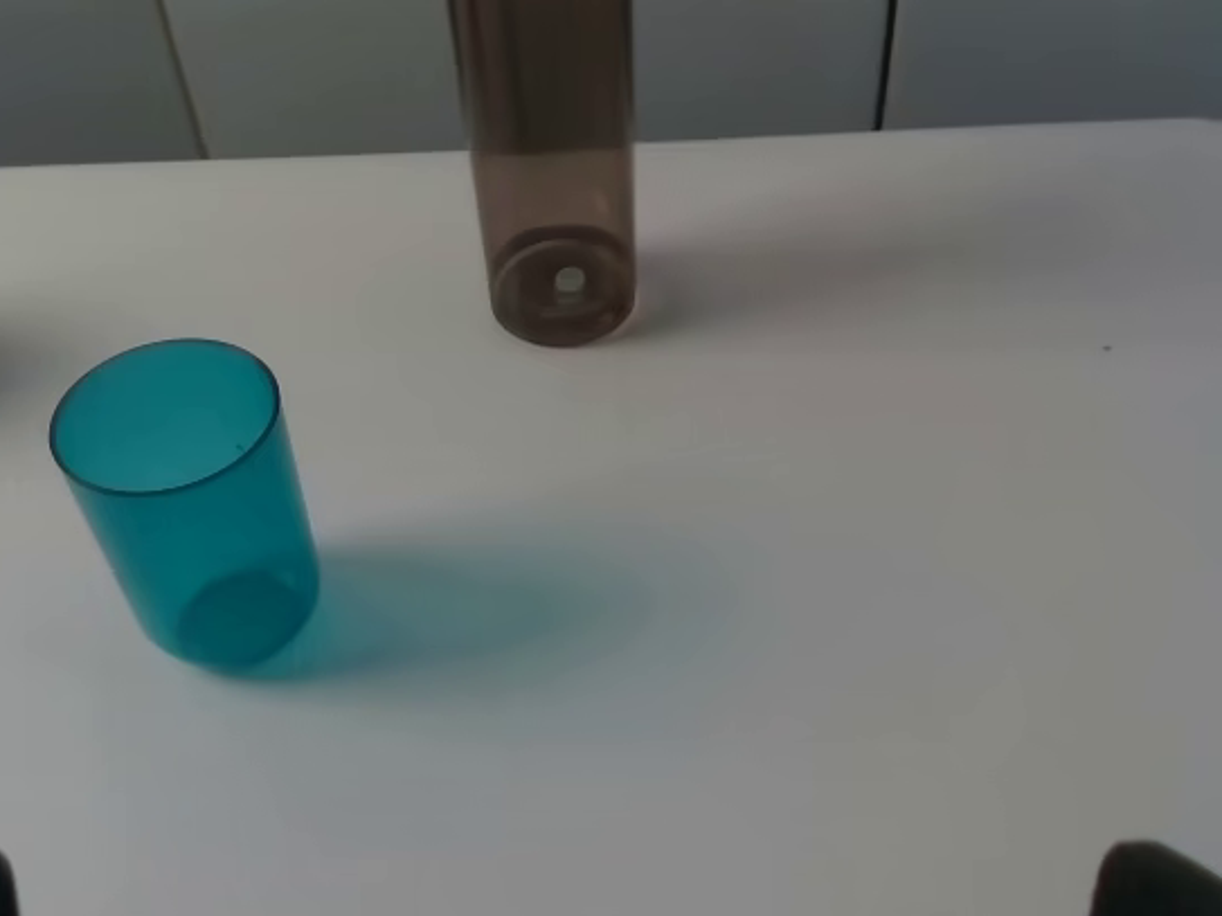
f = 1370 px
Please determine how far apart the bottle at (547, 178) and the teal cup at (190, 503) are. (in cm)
Best guess: 19.0 cm.
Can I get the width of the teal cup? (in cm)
6.2 cm or so.
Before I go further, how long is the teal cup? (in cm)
I'd guess 10.6 cm.
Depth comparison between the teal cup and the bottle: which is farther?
The bottle sits farther back.
